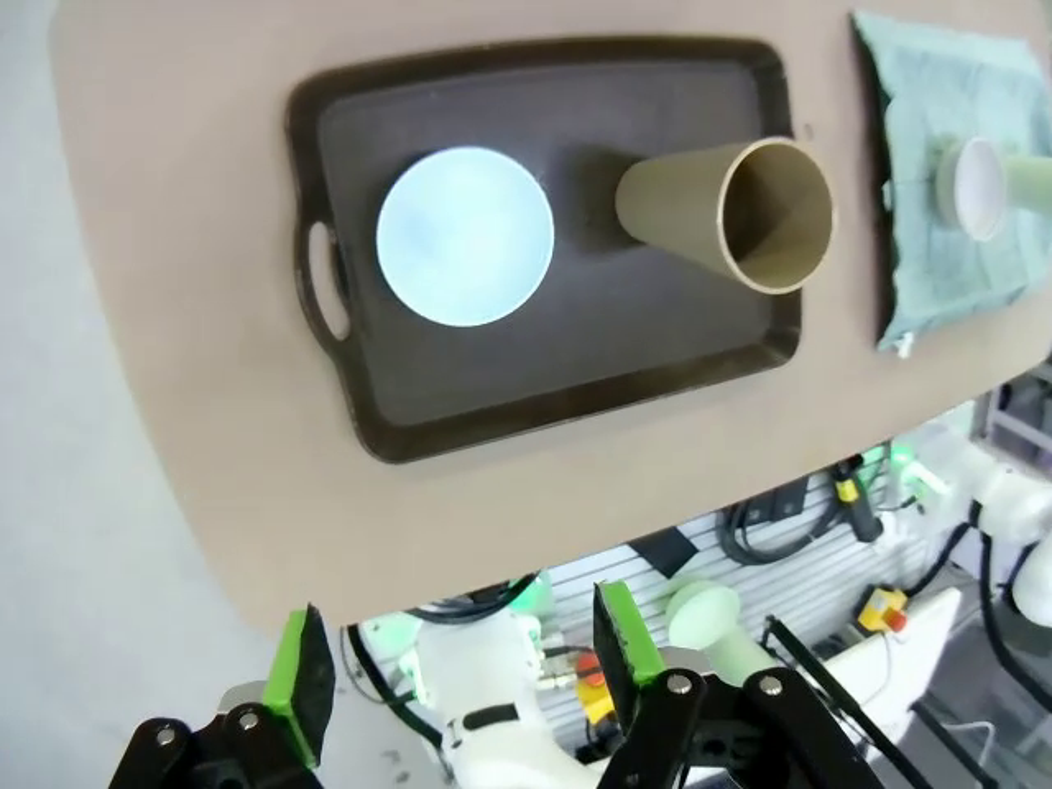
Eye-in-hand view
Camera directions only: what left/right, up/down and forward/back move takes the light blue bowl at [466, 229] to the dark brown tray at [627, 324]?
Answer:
Right by 12.3 cm / down by 4.8 cm / forward by 10.3 cm
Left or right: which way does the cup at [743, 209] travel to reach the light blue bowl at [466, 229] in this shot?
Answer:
Left
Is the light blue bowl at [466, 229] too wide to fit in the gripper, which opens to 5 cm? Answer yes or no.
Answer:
Yes
